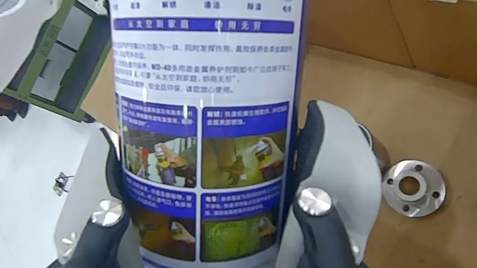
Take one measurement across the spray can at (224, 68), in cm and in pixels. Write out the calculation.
True span ~ 5.3 cm
Edges: (115, 68), (300, 68)
Span in the image = 300 - 115 = 185 px
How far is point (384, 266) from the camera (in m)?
0.330
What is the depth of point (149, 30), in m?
0.084
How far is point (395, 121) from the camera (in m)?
0.356
